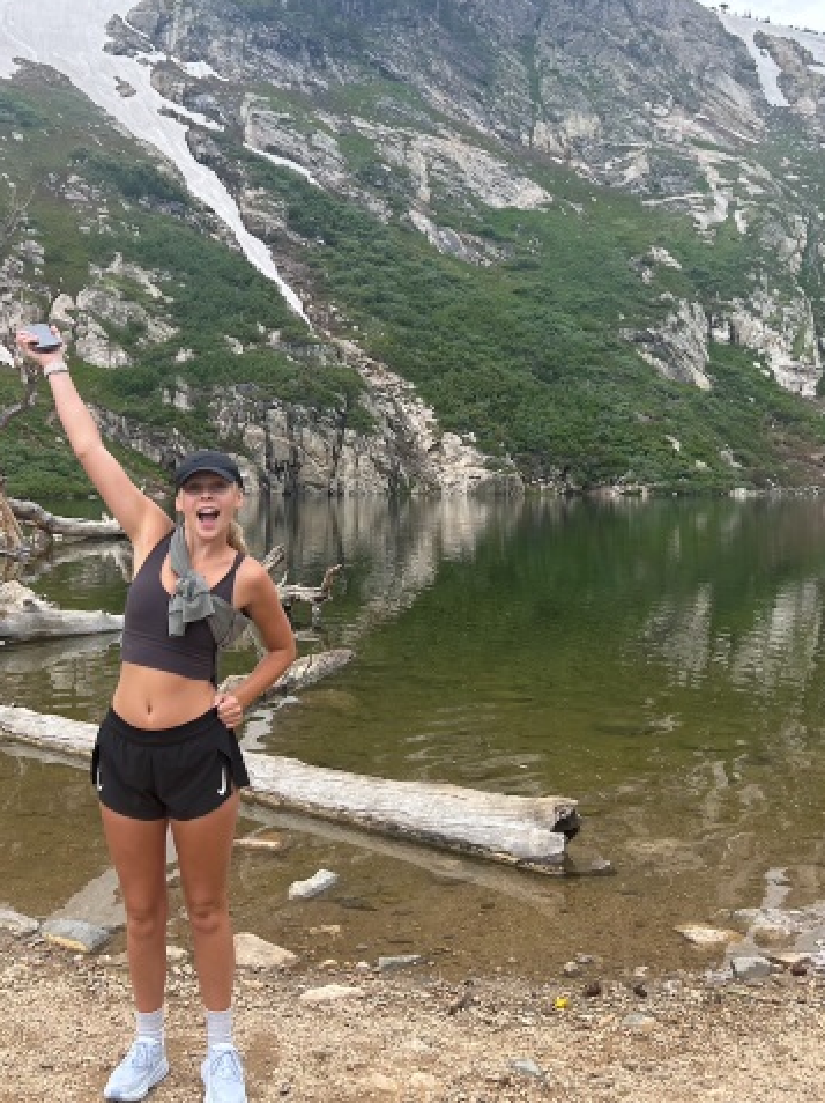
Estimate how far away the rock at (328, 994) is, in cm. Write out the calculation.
Edges: (299, 999), (361, 988)
Actual size ≈ 38.7 cm
Size in pixels = sqrt((361 - 299)^2 + (999 - 988)^2) = 63 px
Focal length ≈ 960 px
Depth = focal length * actual size / size in pixels = 960 * 38.7 / 63 = 589.7 cm
